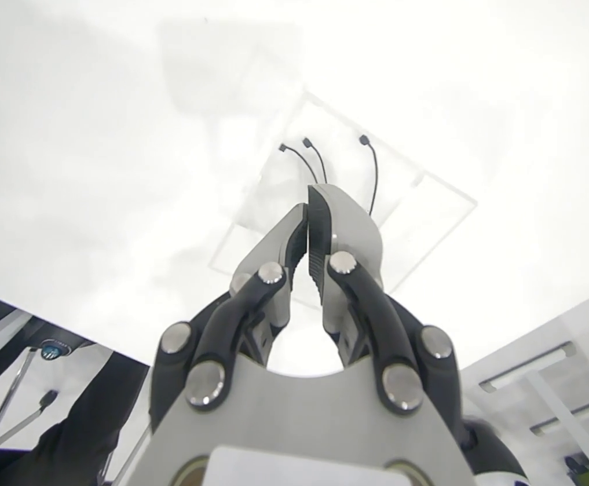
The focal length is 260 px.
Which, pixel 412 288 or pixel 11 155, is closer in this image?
pixel 11 155

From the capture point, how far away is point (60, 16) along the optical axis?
0.343 feet

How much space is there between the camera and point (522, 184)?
0.15 meters

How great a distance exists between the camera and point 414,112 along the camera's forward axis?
0.13 m

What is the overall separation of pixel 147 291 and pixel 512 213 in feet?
0.85

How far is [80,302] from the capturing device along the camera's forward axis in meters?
0.20

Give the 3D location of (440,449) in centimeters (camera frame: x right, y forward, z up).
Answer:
(2.9, 5.6, -3.9)

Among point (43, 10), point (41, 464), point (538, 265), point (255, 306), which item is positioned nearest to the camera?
point (255, 306)

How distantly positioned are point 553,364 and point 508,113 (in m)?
1.89

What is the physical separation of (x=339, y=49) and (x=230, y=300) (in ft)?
0.40

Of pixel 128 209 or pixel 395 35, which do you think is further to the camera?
pixel 128 209

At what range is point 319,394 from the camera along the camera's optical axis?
0.06m

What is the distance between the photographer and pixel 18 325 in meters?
0.58

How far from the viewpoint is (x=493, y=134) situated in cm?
13.5

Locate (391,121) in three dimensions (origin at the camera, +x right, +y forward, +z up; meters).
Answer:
(0.054, 0.131, 0.067)

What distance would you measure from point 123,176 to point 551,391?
6.316 feet

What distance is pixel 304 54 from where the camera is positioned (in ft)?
0.37

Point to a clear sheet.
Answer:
(428, 205)
